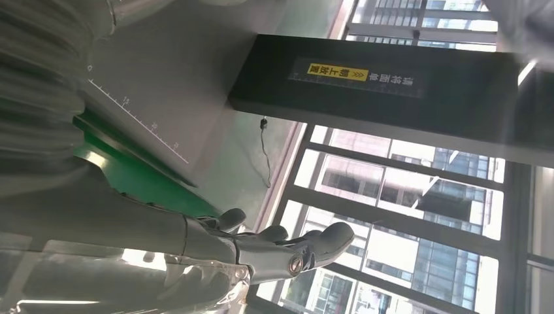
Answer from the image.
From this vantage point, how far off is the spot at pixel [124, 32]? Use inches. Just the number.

9.7

